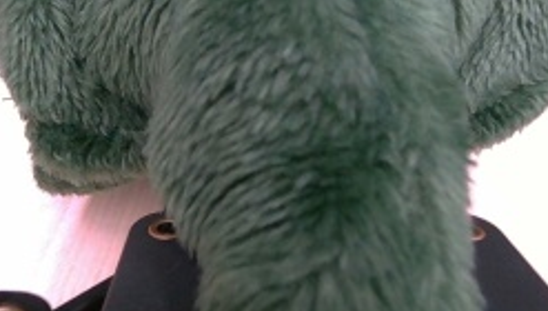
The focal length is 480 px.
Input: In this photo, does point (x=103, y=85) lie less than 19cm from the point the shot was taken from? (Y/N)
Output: Y
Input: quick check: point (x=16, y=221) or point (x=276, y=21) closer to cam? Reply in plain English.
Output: Point (x=276, y=21).
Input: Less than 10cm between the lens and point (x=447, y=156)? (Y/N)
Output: Y
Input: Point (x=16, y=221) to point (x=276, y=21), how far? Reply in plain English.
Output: About 14.2cm apart.
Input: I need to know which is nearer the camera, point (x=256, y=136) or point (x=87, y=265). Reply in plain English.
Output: Point (x=256, y=136) is the nearer one.
